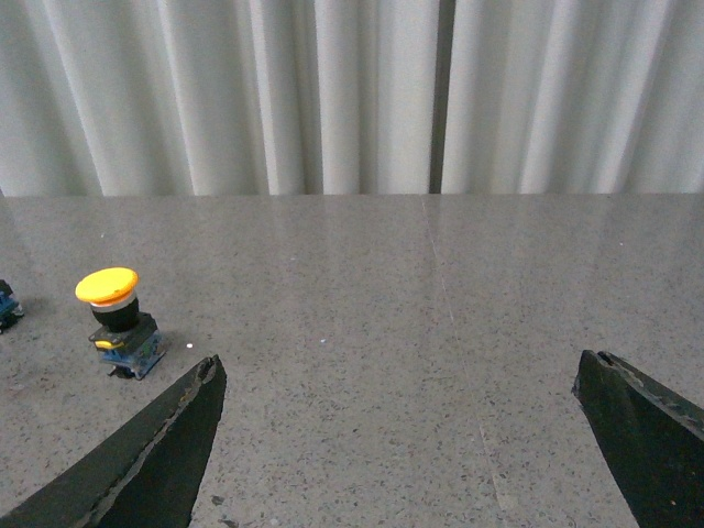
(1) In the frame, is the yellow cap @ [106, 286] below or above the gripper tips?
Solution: In the frame, the yellow cap @ [106, 286] is above the gripper tips.
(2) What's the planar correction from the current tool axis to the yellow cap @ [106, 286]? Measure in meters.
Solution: You'd move 0.172 meters left and 0.085 meters down.
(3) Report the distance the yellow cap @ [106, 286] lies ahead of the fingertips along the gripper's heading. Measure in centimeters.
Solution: I'd say 16.8 centimeters.
